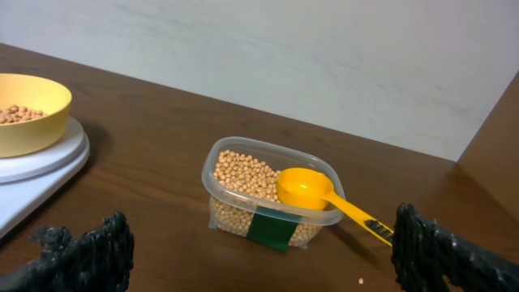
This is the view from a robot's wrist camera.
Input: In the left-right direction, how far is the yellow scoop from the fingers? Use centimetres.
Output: 6 cm right.
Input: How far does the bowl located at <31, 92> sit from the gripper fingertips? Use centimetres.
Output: 36 cm.
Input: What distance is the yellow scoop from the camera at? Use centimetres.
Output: 32 cm.
